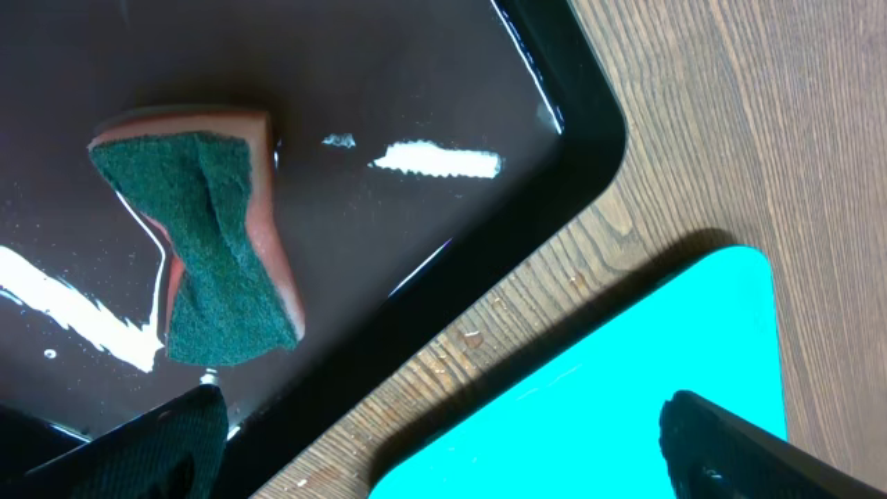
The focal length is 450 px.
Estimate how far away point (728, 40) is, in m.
0.230
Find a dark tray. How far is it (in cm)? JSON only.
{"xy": [392, 71], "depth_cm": 17.8}
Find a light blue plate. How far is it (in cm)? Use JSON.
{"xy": [559, 441], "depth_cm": 31.3}
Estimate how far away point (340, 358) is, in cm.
21.5
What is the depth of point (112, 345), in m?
0.185
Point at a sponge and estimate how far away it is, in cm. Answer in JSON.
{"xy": [183, 164], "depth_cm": 14.1}
